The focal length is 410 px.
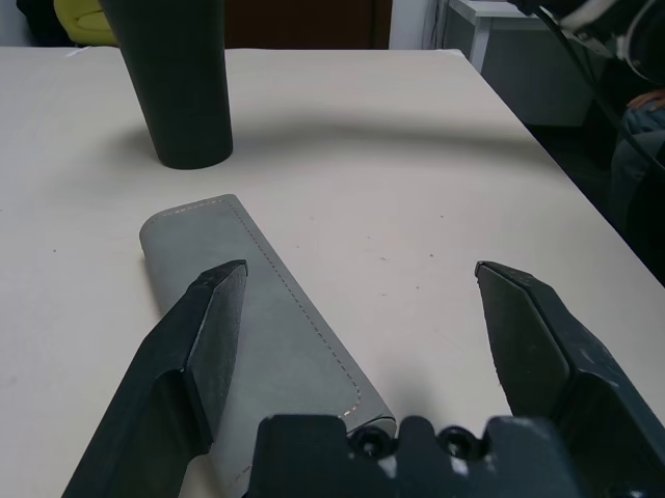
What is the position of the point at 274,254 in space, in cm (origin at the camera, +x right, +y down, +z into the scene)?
(-2.9, 0.2, 19.5)

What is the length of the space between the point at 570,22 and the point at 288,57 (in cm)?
40.1

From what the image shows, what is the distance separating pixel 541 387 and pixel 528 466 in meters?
0.04

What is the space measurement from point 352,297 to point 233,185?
142mm

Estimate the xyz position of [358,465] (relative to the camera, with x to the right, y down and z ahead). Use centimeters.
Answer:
(0.3, 3.0, 5.6)

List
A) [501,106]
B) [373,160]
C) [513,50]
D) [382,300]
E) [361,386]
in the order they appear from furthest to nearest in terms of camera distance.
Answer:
1. [513,50]
2. [501,106]
3. [373,160]
4. [382,300]
5. [361,386]

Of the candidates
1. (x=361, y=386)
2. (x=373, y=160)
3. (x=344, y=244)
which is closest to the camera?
(x=361, y=386)

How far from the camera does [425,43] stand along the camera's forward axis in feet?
5.59

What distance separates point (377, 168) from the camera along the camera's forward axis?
1.037 feet

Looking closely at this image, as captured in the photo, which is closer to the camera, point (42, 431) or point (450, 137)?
point (42, 431)

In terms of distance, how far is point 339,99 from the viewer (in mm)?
445

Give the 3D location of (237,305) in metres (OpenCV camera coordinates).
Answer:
(-0.028, 0.016, 0.118)

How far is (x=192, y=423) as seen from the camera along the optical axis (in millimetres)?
83

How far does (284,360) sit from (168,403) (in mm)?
73

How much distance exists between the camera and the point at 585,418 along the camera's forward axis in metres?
0.08

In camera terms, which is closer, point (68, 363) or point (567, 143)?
point (68, 363)

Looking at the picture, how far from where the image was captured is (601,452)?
2.94 inches

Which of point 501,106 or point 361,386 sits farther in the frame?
point 501,106

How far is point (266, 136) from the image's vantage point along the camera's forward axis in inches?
14.36

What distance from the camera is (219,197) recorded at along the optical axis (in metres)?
0.23

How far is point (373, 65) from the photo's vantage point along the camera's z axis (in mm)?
550

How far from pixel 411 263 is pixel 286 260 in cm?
7.0

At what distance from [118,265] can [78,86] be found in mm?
375
